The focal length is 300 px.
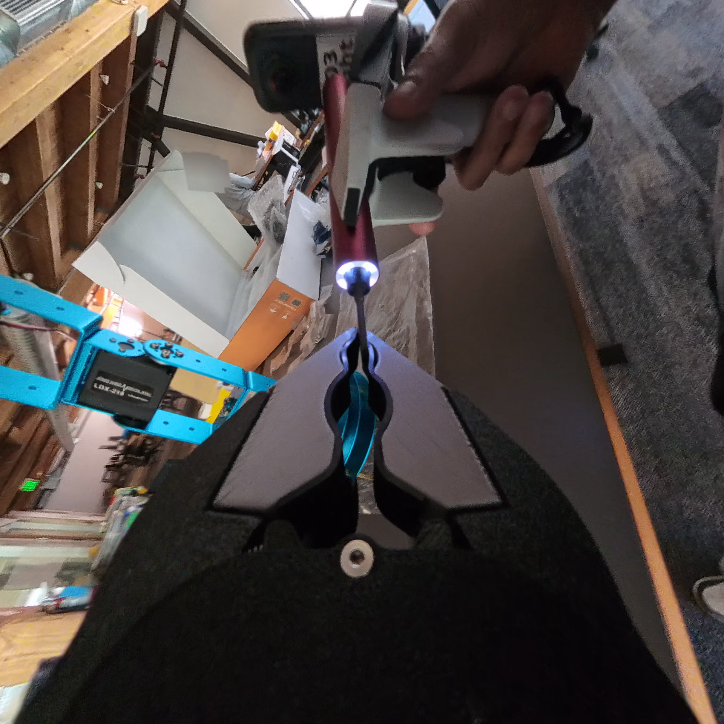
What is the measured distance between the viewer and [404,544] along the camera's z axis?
235mm

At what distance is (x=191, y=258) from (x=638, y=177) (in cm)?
170.7

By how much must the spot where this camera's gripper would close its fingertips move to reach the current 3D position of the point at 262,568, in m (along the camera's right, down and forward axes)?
(-0.016, 0.049, -0.102)

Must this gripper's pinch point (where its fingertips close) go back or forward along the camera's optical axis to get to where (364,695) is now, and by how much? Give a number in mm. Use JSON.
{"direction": "back", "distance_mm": 114}

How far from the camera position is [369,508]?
27.7cm

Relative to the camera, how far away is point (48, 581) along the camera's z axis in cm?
293.1

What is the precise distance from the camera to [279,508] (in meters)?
0.063

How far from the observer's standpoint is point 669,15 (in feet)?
4.637

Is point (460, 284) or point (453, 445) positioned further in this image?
point (460, 284)

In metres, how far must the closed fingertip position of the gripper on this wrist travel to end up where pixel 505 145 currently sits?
0.147

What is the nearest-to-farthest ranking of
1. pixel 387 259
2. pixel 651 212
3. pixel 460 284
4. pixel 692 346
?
pixel 460 284 < pixel 387 259 < pixel 692 346 < pixel 651 212

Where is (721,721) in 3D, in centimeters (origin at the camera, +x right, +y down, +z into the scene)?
(80.1, 80.3, 67.7)

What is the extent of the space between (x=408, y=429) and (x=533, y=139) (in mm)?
196

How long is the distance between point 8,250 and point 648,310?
24.071 ft

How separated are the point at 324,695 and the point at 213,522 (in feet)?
0.114

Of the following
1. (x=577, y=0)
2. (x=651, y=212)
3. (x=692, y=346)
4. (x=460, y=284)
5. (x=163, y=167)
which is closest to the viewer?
(x=577, y=0)

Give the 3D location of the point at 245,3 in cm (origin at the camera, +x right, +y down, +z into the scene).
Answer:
(-170.6, -525.5, 445.3)

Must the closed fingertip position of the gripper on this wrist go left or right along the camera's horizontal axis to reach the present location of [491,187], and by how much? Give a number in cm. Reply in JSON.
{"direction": "right", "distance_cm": 13.1}

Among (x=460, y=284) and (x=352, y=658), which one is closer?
(x=352, y=658)

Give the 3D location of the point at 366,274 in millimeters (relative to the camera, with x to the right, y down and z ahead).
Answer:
(2, -38, 132)

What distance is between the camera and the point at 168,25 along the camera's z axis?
461.7cm

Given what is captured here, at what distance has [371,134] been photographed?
5.32 inches

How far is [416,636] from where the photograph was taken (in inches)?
1.70

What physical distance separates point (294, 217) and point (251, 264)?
271 mm

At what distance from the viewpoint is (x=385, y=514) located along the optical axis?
0.256 ft

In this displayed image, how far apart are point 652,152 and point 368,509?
1.822m
